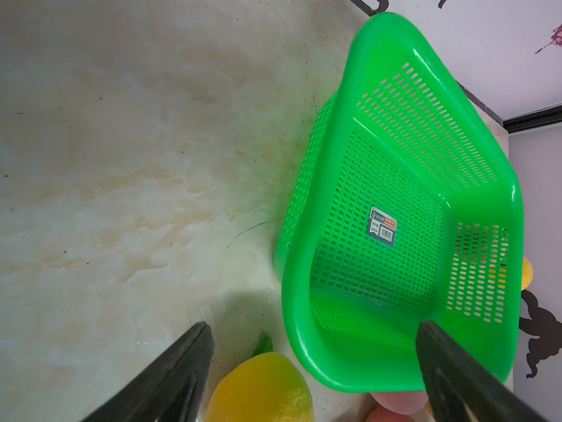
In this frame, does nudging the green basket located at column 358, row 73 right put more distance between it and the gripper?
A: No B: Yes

B

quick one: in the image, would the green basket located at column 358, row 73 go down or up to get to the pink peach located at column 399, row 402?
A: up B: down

B

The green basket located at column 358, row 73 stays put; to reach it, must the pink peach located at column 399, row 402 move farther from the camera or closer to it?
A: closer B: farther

A

